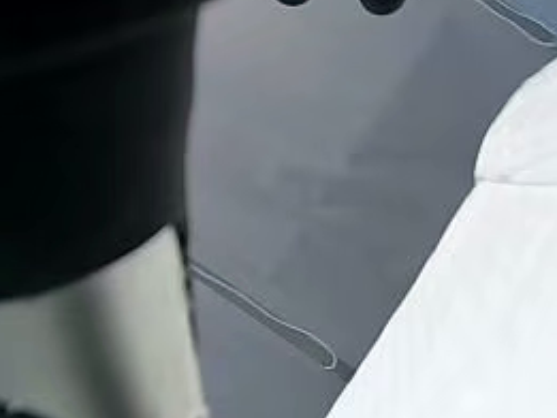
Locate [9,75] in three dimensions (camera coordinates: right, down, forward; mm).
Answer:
(-20, -10, 49)

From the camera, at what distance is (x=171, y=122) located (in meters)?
0.059

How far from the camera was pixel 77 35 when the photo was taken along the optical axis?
4.9 centimetres

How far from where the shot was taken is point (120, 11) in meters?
0.050

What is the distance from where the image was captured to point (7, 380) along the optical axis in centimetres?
6.3

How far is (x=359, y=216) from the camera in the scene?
1059 millimetres

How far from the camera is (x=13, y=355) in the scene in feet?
0.203

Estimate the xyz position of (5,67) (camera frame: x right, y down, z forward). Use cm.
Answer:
(-2.0, -1.1, 4.9)

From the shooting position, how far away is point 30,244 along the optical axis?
56 millimetres

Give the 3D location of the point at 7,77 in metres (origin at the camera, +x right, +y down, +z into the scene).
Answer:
(-0.020, -0.010, 0.049)

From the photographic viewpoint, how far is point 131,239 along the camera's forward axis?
0.061 metres

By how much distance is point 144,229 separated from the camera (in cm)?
6.1
